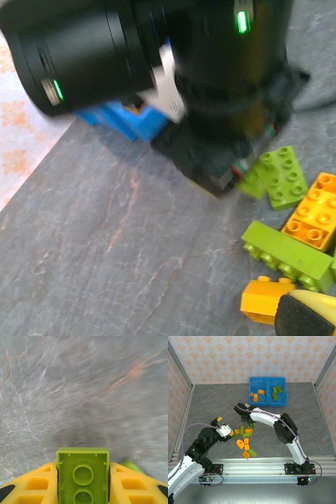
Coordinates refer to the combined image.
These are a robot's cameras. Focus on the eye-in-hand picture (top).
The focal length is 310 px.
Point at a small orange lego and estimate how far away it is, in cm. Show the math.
Location: (266, 296)
Endpoints: (251, 319), (273, 281)
Span in pixels = sqrt((273 - 251)**2 + (319 - 281)**2) = 44 px
Actual span ~ 3.3 cm
Distance from the camera = focal length * actual span / span in pixels = 310 * 3.3 / 44 = 23.2 cm
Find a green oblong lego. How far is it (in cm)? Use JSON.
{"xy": [287, 256], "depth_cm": 22.7}
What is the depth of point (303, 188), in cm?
27.1
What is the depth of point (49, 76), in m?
0.140
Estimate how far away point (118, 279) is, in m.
0.348
